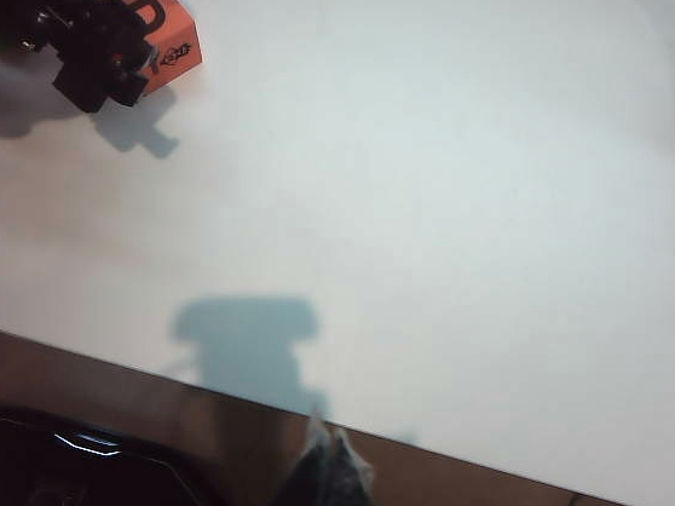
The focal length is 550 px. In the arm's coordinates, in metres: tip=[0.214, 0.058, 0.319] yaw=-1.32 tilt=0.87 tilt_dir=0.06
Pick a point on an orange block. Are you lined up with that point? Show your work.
Orange block: at (173, 36)
Going straight down, the gripper lands at: (278, 413)
Gap right in the picture ≈ -0.089 m
Gap up in the picture ≈ 0.242 m
Picture right, in the arm's axes = (cos(yaw), sin(yaw)) = (cos(-1.32), sin(-1.32)) = (0.248, -0.969)
Picture up, in the arm's axes = (-sin(yaw), cos(yaw)) = (0.969, 0.248)
Move = gap right * picture right + gap up * picture up = -0.089 * (0.248, -0.969) + 0.242 * (0.969, 0.248) = (0.212, 0.146) m
Target = tip + move = (0.214, 0.058) + (0.212, 0.146) = (0.426, 0.204) m
Distance to move = sqrt(0.212^2 + 0.146^2) = 0.257 m
Lined up (within 0.02 m)? 0.257 >= 0.02, so no
